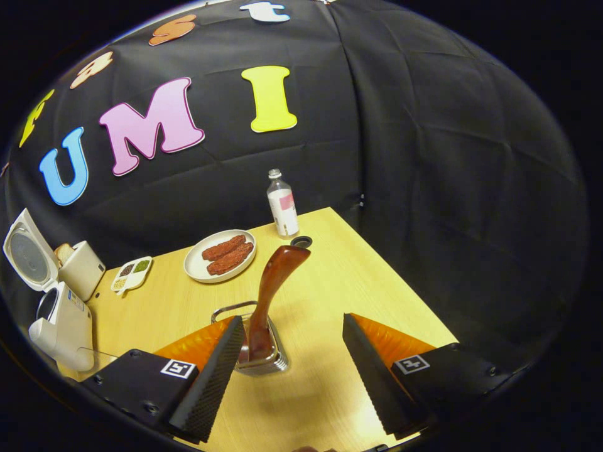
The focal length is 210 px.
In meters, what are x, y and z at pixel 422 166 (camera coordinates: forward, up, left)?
(0.594, 0.244, -0.435)

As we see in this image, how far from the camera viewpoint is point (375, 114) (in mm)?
657

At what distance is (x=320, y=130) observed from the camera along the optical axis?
0.704 metres

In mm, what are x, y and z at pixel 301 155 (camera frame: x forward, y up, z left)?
(719, 304, -1)

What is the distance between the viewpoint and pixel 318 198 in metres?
0.830

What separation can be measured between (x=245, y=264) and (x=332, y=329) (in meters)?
0.255

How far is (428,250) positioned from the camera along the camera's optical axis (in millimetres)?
691

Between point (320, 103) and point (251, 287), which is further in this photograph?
point (320, 103)

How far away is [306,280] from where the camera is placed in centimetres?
37.4

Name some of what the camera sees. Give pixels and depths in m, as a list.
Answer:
- spoon (270, 282): 0.170 m
- table (364, 275): 0.353 m
- holder (257, 358): 0.165 m

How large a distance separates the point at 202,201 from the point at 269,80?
564mm

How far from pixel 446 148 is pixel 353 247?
1.619 ft

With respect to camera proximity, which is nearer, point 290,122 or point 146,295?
point 146,295

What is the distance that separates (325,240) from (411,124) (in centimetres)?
56.7

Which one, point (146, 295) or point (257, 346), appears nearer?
point (257, 346)

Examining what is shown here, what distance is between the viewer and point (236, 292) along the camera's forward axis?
1.246 ft

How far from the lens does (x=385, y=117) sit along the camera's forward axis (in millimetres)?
625

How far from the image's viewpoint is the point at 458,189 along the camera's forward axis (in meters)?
0.499
